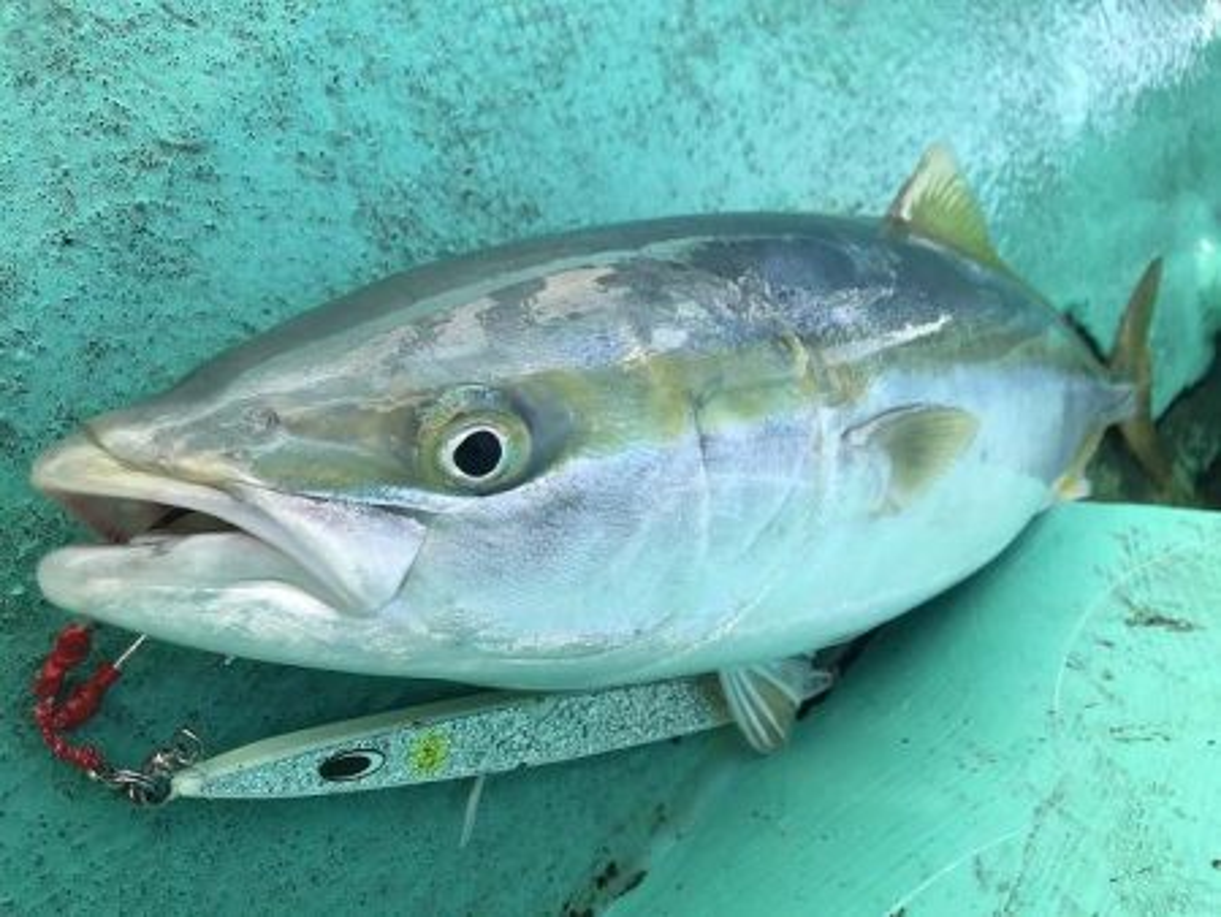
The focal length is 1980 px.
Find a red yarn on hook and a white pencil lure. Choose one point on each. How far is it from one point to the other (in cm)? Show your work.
Red yarn on hook: pixel (77, 701), depth ≈ 44.1 cm
White pencil lure: pixel (383, 733), depth ≈ 46.9 cm
Offset across the image ≈ 6.6 cm
Depth offset = 46.9 − 44.1 = 2.8 cm
Distance = √(offset across the image² + depth offset²) = √(6.6² + 2.8²) = 7.2 cm
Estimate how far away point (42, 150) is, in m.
0.450
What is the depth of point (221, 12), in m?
0.478
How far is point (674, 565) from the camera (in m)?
0.424
